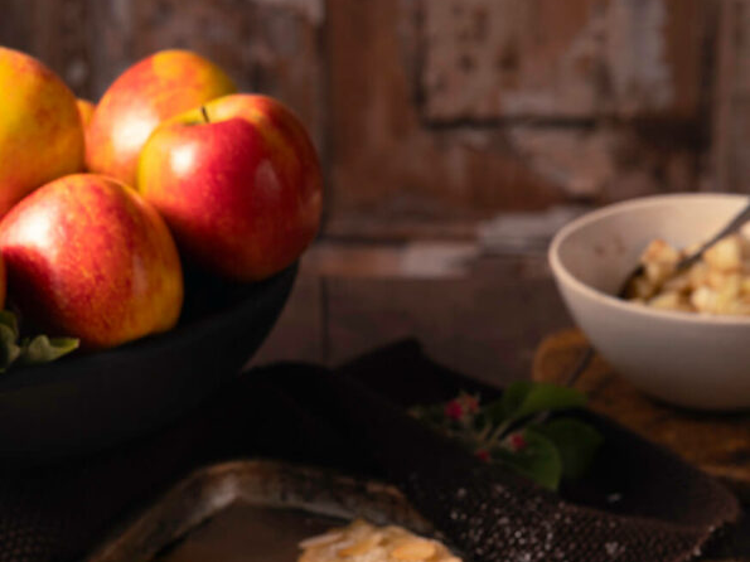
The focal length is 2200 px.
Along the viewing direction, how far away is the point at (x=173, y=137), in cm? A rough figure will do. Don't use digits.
ninety-six centimetres
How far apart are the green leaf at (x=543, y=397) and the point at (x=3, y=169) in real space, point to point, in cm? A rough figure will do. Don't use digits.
twenty-nine centimetres
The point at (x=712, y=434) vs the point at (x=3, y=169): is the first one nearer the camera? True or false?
false
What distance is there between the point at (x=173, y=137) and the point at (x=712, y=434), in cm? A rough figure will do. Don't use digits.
thirty-two centimetres
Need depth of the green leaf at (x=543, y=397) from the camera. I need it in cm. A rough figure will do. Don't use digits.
one hundred six centimetres
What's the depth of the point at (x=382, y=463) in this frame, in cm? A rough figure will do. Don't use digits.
one hundred two centimetres
